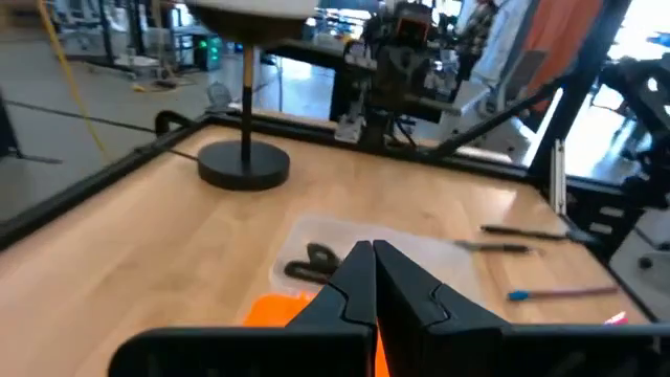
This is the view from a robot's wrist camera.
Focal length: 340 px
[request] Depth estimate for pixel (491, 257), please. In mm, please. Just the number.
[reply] 473
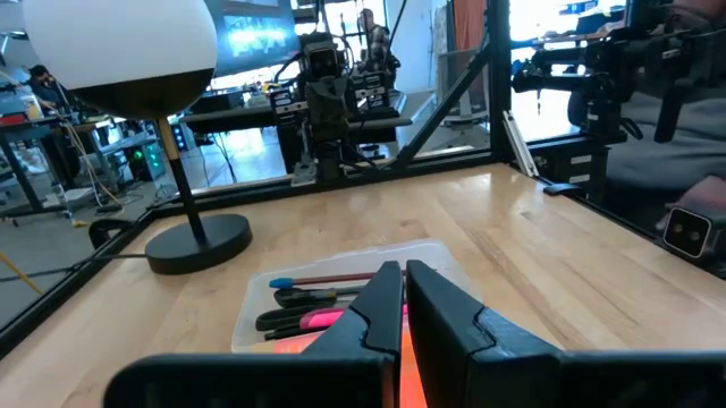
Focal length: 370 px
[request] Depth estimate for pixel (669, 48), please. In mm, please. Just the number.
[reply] 552
